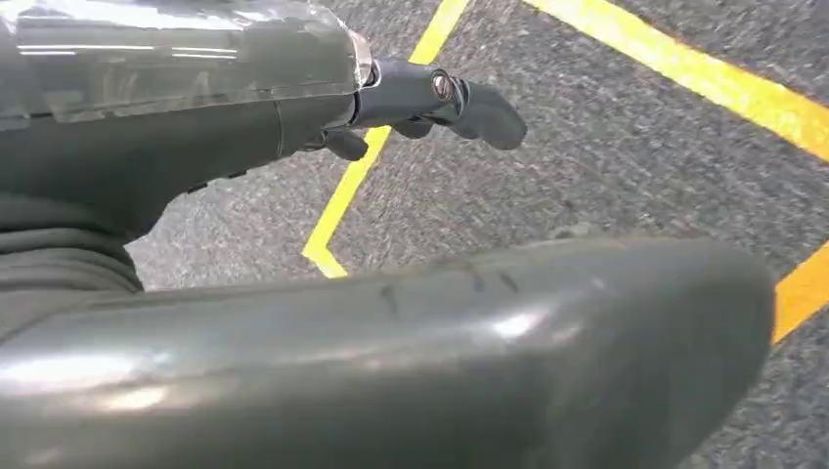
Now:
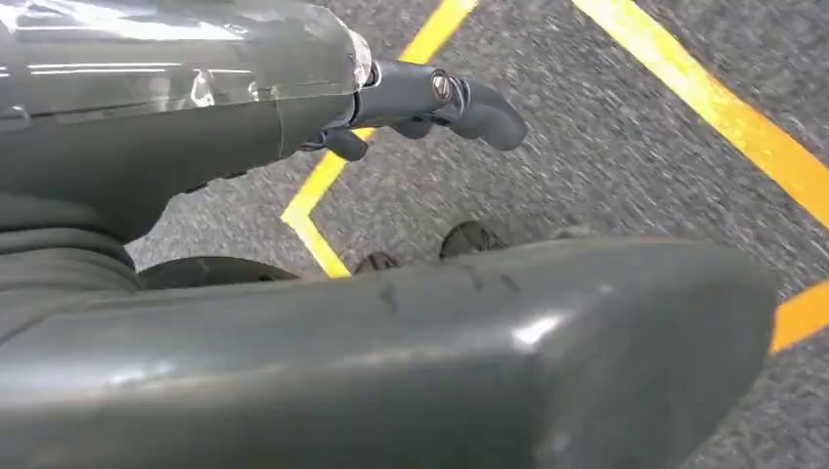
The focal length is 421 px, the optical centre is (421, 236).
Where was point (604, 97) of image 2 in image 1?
[580, 83]
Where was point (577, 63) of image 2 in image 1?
[550, 59]
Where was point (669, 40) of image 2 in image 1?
[631, 20]
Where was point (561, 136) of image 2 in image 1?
[546, 127]
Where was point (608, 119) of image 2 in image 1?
[587, 103]
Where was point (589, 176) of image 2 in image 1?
[579, 159]
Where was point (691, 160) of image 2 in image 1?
[677, 125]
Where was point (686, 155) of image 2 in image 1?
[671, 121]
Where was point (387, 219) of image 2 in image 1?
[396, 237]
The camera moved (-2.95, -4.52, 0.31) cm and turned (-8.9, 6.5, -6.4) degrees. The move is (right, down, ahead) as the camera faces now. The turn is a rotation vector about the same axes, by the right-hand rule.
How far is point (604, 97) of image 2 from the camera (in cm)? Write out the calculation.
In image 1: (580, 83)
Lens distortion: small
Without the rotation = (580, 83) rotated by (8.9, -6.5, 6.4) degrees = (556, 29)
Parallax in y = 29 − 97 = -68 px
Pixels from centre = 29 − 236 = -207 px
Depth = (focal length × move down − pixels from centre × move ahead) ÷ parallax = (421 × (-4.52) − (-207) × 0.31) ÷ (-68) = (-1902.92 − (-64.17)) ÷ (-68) = -1838.75 ÷ (-68) = 27.0 cm
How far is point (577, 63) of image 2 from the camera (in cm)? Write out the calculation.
In image 1: (550, 59)
Lens distortion: small
Without the rotation = (550, 59) rotated by (8.9, -6.5, 6.4) degrees = (531, -2)
Parallax in y = -2 − 63 = -65 px
Pixels from centre = -2 − 236 = -238 px
Depth = (focal length × move down − pixels from centre × move ahead) ÷ parallax = (421 × (-4.52) − (-238) × 0.31) ÷ (-65) = (-1902.92 − (-73.78)) ÷ (-65) = -1829.14 ÷ (-65) = 28.1 cm
